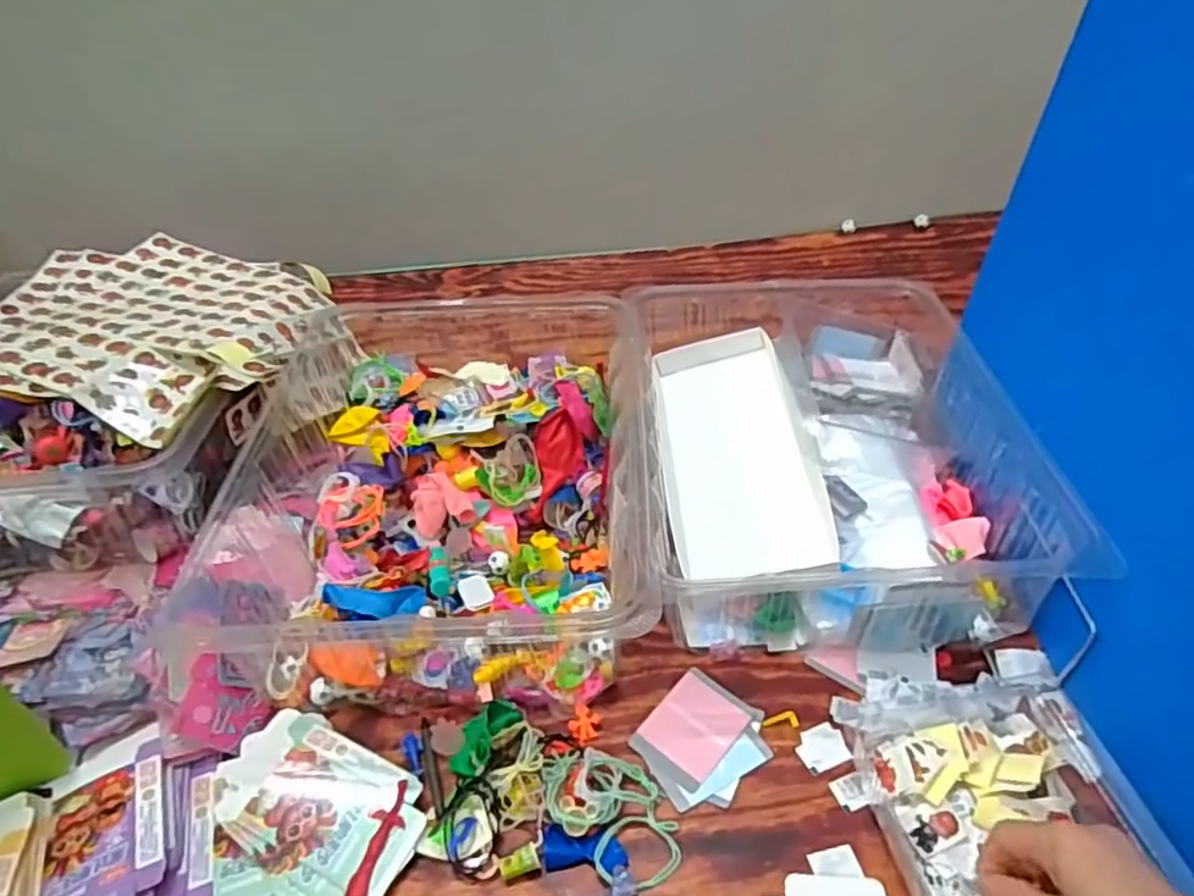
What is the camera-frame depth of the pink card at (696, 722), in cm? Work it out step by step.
Edge pixels: (737, 698), (671, 776)
Actual span parallel to the image plane ≈ 8.1 cm
Span in pixels = √((737 - 671)² + (776 - 698)²) = 102 px
Focal length ≈ 780 px
Distance = focal length × actual span / span in pixels = 780 × 8.1 / 102 = 61.9 cm
